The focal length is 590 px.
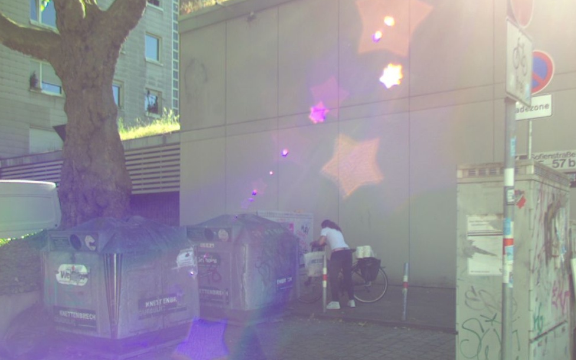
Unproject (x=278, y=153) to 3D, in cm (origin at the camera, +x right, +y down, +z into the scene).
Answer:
(-26, -62, 1465)

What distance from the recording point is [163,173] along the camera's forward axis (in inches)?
666

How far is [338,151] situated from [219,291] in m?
5.99

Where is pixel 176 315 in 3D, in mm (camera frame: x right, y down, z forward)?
(-1366, 1616, 7030)

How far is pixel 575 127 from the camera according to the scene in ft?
36.9

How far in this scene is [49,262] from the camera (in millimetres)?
6959

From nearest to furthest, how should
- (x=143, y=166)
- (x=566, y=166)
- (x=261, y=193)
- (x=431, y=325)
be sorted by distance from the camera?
(x=431, y=325) → (x=566, y=166) → (x=261, y=193) → (x=143, y=166)

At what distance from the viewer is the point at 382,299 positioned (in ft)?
34.3

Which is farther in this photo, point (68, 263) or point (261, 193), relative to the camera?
point (261, 193)

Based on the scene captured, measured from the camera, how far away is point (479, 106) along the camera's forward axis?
39.9 ft

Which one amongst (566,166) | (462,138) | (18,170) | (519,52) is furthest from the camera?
(18,170)

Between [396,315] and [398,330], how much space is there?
821 mm

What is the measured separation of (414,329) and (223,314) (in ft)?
9.06

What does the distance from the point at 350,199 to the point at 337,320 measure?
470 cm

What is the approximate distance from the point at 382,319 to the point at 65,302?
4750 millimetres

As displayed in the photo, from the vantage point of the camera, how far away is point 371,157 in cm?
1331

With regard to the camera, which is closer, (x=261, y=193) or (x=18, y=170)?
(x=261, y=193)

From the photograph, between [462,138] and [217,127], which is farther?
[217,127]

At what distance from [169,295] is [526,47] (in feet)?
15.5

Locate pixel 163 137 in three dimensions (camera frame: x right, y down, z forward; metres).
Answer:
(-3.63, -1.18, 16.87)

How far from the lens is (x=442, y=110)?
1257 cm

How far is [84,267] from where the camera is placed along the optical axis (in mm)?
6584

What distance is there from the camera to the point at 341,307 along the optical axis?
32.5ft
